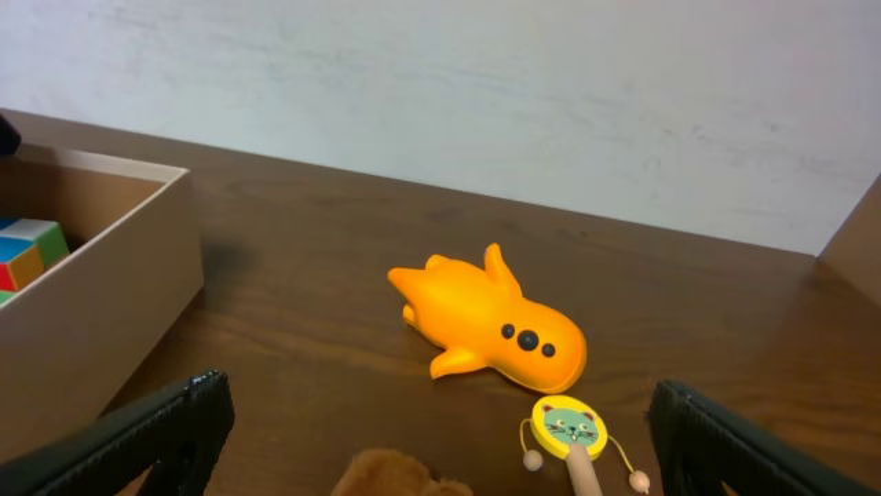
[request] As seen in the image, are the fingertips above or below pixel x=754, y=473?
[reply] above
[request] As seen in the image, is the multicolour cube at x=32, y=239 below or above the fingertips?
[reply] above
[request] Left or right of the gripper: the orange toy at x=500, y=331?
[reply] right
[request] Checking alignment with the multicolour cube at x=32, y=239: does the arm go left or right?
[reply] left
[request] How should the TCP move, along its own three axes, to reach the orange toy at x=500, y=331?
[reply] 0.042 m to the right, 0.107 m down and 0.180 m forward
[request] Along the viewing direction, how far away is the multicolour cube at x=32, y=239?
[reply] approximately 0.300 m
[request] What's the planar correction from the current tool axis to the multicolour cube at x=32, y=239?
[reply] 0.275 m to the left and 0.049 m down
